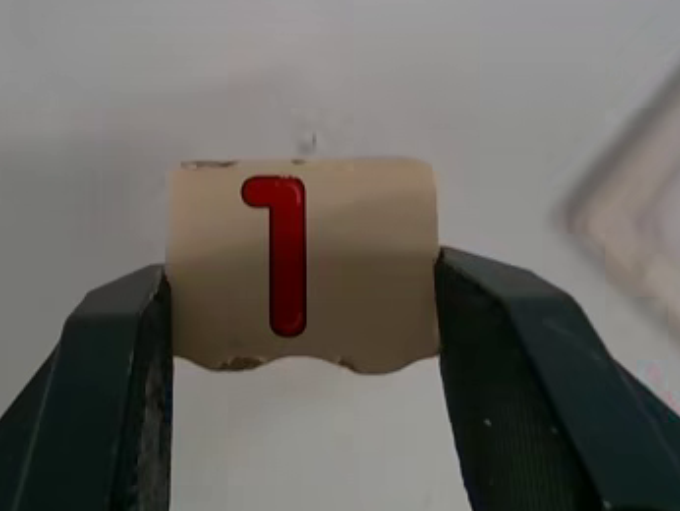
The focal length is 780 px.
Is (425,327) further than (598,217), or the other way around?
(598,217)

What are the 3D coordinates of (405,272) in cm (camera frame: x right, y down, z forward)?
(0.8, 0.2, 10.1)

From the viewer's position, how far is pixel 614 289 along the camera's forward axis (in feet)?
0.499

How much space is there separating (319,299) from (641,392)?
4.0 cm

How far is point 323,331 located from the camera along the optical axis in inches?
3.90

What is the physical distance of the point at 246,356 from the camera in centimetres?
9.8

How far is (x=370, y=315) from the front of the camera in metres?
0.100

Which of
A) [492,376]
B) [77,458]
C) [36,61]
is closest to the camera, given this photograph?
[77,458]

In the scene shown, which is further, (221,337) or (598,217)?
(598,217)

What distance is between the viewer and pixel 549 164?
0.505 ft

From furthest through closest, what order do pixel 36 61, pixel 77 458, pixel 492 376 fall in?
pixel 36 61 → pixel 492 376 → pixel 77 458

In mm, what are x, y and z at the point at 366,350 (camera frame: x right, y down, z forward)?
(3, 12, 100)

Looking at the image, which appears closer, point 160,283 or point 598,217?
point 160,283

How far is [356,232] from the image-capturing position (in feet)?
0.329

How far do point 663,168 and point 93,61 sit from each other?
0.111 metres

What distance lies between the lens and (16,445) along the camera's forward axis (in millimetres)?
64

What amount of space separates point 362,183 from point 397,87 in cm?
5.4

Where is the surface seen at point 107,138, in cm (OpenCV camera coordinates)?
(-4.2, -2.1, 13.5)

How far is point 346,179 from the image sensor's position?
10.1 cm

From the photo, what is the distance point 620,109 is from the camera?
0.159 m

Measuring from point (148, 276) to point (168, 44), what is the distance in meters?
0.064
